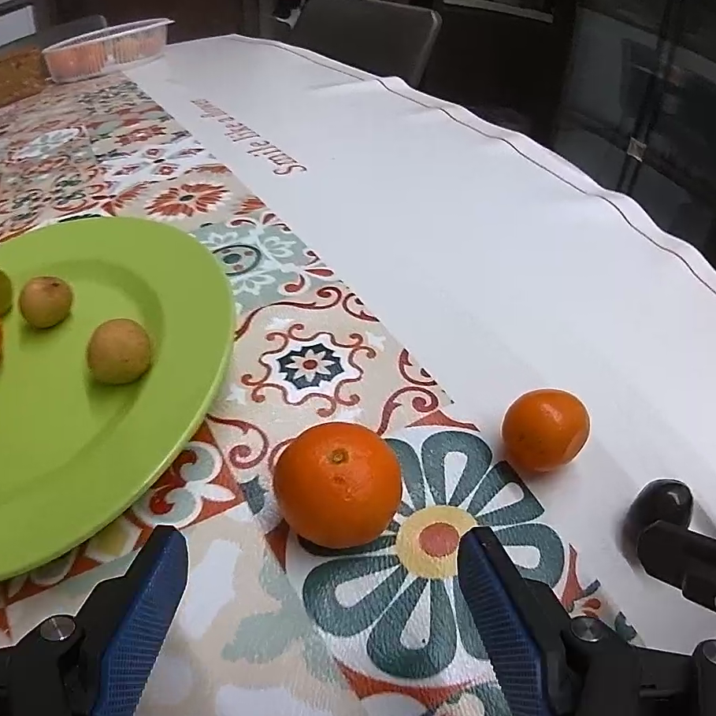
Prompt: Given the big orange @ (339, 483), is the green plate @ (68, 450) left or right of it in the image?
1. right 2. left
Response: 2.

Prompt: Left or right: which way does the wicker box @ (11, 77) travel to reach the big orange @ (339, 483) in this shot?
1. right 2. left
Response: 1.

Prompt: Estimate the width of the big orange @ (339, 483): is it above 6 cm?
1. No 2. Yes
Response: 1.

Prompt: Say whether the big orange @ (339, 483) appears up or down from the wicker box @ (11, 77) in the image.
1. down 2. up
Response: 1.

Prompt: Using the wicker box @ (11, 77) as the origin, is the green plate @ (68, 450) up or down along the image's vertical axis?
1. down 2. up
Response: 1.

Prompt: Is the wicker box @ (11, 77) farther from the camera or closer to it than the big orange @ (339, 483)?
1. closer 2. farther
Response: 2.

Prompt: If the wicker box @ (11, 77) is the reference, is the green plate @ (68, 450) closer to the camera or farther away?
1. closer 2. farther
Response: 1.

